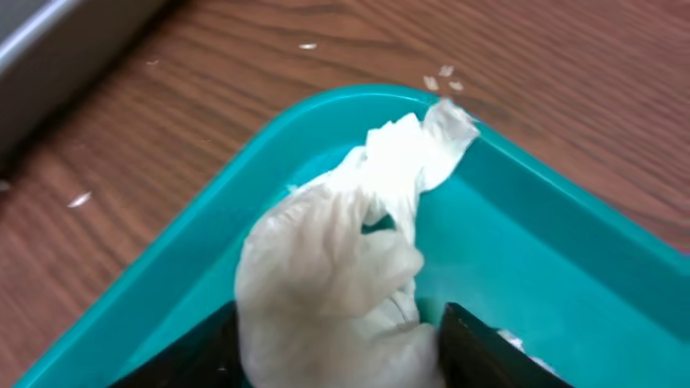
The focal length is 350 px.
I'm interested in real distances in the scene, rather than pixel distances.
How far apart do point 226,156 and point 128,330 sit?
0.07 meters

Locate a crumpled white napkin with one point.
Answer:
(335, 259)

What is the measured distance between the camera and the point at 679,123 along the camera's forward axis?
5.28 inches

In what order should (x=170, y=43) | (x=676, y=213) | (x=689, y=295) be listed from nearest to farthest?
(x=689, y=295)
(x=676, y=213)
(x=170, y=43)

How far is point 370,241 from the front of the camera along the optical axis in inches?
3.70

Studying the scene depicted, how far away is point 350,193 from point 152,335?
80 mm

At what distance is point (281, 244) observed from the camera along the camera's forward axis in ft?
0.29

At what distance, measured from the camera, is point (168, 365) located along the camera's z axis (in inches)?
2.39

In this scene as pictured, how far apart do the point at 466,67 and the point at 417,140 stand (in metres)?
0.06

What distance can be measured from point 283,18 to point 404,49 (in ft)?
0.18

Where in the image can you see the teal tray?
(539, 216)

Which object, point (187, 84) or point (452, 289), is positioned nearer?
point (452, 289)

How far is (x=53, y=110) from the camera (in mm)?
138

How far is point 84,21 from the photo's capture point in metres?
0.12

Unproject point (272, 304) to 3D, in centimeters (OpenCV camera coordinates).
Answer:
(-1.7, 2.7, 8.5)

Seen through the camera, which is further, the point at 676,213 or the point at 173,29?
the point at 173,29

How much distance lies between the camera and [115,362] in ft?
0.36

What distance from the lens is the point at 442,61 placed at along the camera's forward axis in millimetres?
145

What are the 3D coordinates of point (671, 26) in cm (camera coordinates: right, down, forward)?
(14.0, -7.0, 14.7)
